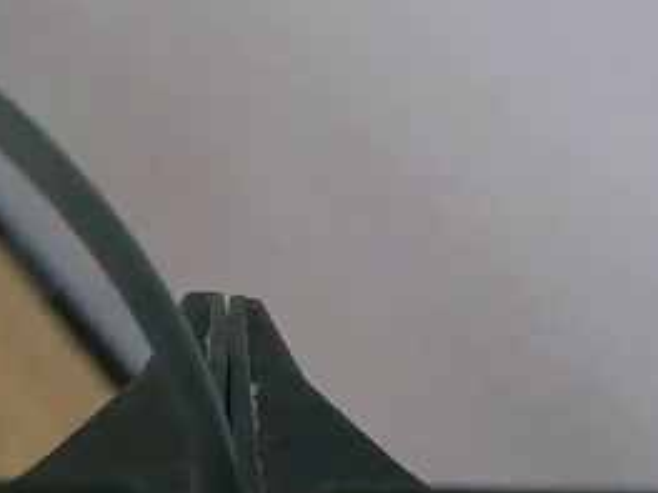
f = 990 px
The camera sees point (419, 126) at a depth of 45.2 centimetres.
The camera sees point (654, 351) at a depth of 42.2 centimetres.
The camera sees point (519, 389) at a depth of 46.8 centimetres.
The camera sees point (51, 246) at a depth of 64.9 centimetres.
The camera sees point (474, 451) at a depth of 49.7 centimetres.
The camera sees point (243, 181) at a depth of 52.9 centimetres.
